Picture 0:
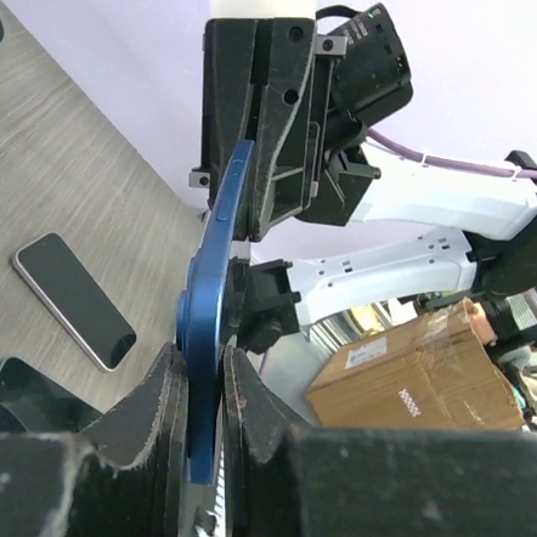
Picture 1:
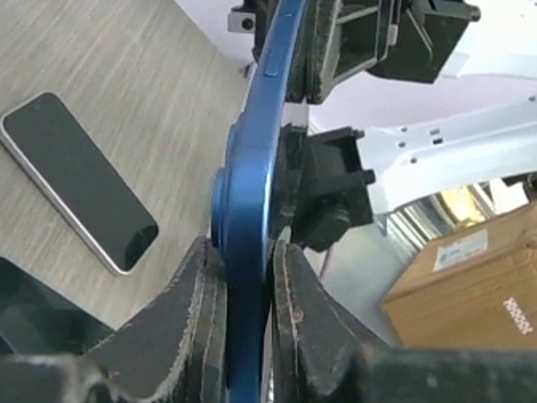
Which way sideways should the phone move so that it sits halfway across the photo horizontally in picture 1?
right
